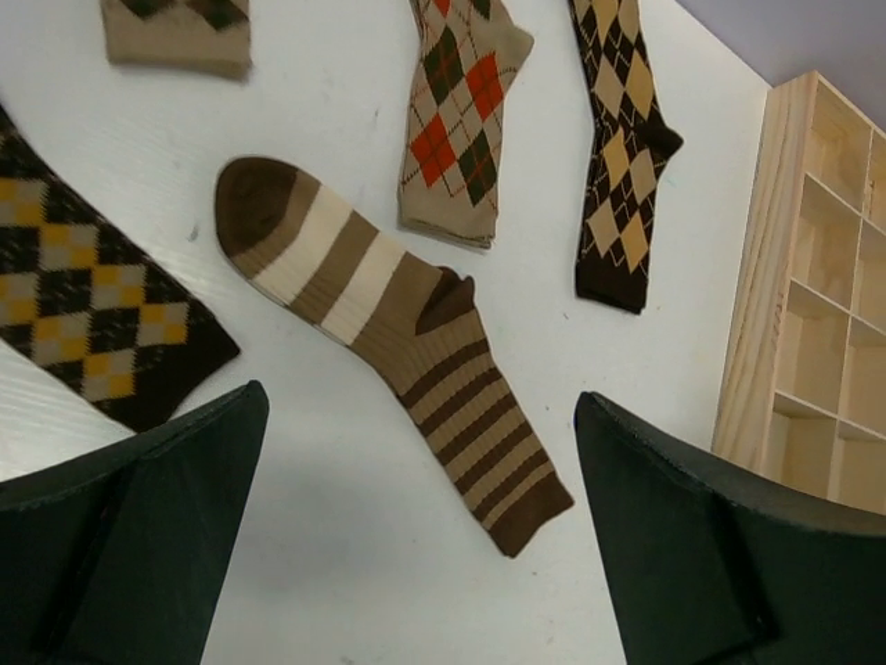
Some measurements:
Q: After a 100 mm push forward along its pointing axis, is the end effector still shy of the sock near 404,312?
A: yes
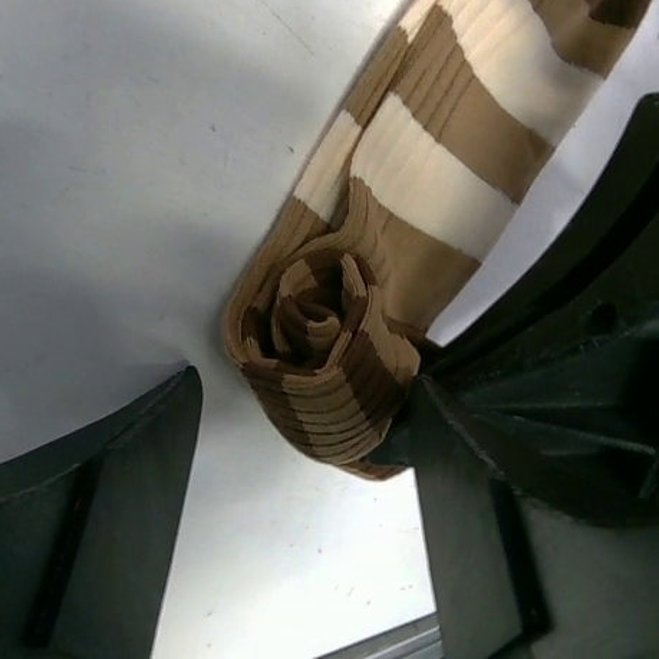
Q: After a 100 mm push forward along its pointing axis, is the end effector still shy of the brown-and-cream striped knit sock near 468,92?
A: no
